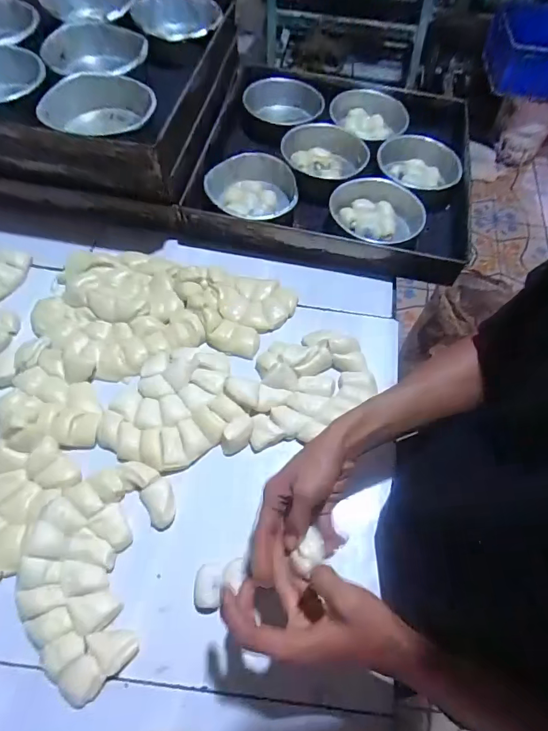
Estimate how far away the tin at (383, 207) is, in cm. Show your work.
Endpoints: (329, 211), (425, 211)
Physical size ≈ 16.4 cm
Size in the image = 425 - 329 = 96 px
Focal length ≈ 410 px
Distance = focal length · physical size / size in the image = 410 · 16.4 / 96 = 70.0 cm
